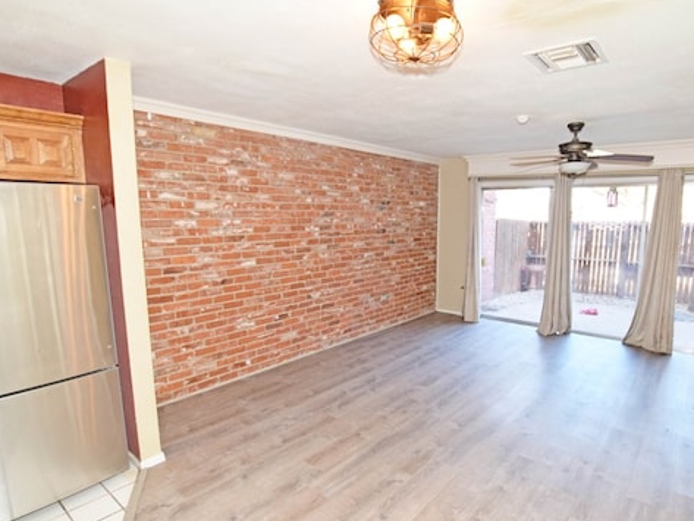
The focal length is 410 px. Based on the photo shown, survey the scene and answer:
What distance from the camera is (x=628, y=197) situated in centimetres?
470

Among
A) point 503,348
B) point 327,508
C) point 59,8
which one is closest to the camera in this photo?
point 59,8

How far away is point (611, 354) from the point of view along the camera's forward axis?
4251 mm

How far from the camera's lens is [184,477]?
8.27 feet

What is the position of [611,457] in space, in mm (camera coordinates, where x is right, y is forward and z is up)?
(1753, 2460, -1304)

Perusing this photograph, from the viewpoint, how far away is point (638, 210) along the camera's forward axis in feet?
15.2

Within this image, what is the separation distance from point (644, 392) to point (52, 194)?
15.0 feet

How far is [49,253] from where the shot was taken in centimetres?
231

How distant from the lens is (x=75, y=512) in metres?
2.32

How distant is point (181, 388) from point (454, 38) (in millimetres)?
3284

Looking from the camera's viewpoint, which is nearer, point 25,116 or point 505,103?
point 25,116

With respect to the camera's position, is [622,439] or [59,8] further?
[622,439]

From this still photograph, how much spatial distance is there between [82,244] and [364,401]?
2.26 m

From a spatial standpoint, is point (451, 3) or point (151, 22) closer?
point (451, 3)

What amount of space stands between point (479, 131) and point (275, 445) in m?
3.26

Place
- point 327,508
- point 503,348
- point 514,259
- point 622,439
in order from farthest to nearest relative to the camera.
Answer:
point 514,259 → point 503,348 → point 622,439 → point 327,508

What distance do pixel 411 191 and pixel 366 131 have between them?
5.68ft

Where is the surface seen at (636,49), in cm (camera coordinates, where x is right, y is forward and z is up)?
(141, 186, 103)

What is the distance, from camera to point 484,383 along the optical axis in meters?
3.65

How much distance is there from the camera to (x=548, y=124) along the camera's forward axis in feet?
11.2

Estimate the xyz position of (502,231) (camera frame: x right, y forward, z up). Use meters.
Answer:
(2.39, 5.96, 0.44)

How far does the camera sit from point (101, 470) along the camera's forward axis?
2495 mm

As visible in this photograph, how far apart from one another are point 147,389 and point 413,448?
5.71 feet
